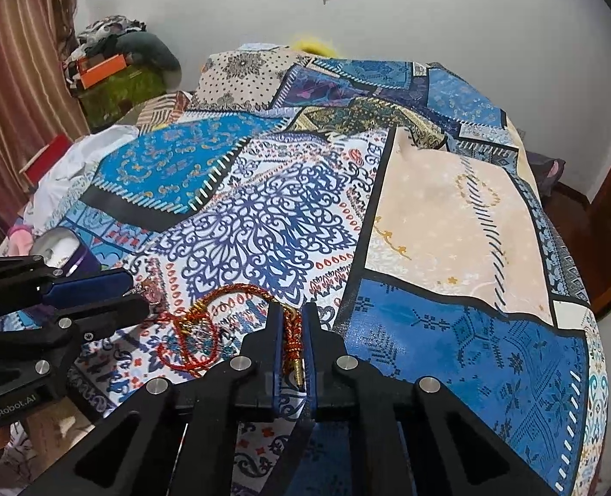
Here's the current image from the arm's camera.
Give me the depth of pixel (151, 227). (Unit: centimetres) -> Approx. 22.8 cm.
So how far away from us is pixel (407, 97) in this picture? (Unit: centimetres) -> Approx. 50.5 cm.
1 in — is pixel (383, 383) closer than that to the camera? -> No.
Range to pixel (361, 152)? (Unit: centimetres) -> Approx. 21.4 cm.
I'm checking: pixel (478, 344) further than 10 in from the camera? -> No.
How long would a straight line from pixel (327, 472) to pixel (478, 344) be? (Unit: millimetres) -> Approx. 101 mm.
